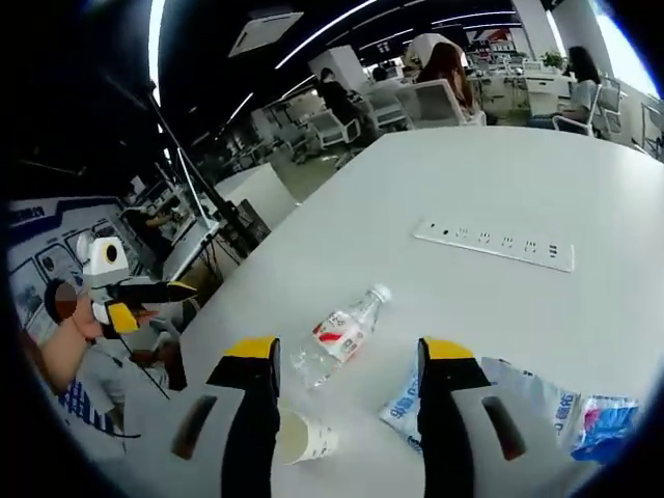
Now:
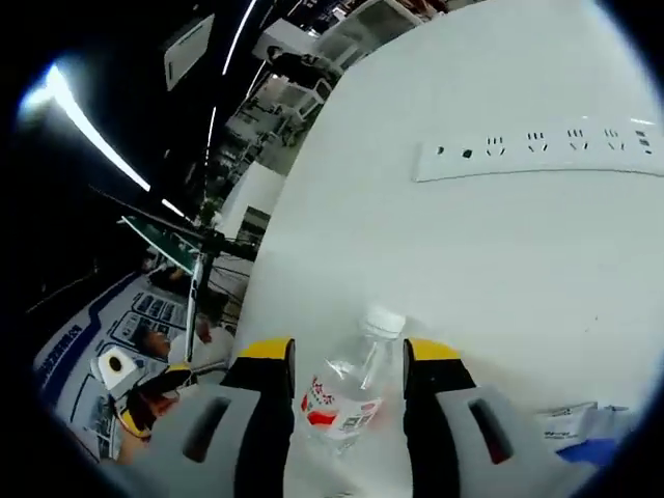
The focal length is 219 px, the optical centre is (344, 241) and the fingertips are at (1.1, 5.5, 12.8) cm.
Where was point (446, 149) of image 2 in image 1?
[435, 226]
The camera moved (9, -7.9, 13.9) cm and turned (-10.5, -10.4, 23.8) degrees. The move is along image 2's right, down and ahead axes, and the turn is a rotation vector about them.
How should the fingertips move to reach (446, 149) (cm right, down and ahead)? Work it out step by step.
In image 1: (435, 226)
Lens distortion: too large to triangulate
Depth: about 19.6 cm
Right of the camera: about 10.6 cm
Down from the camera: about -9.5 cm
From the fingertips = (right, down, depth) - fingertips = (10.6, -9.5, 19.6) - (1.1, 5.5, 12.8) = (9.5, -15.0, 6.8) cm
Is that point where the fingertips would close? no
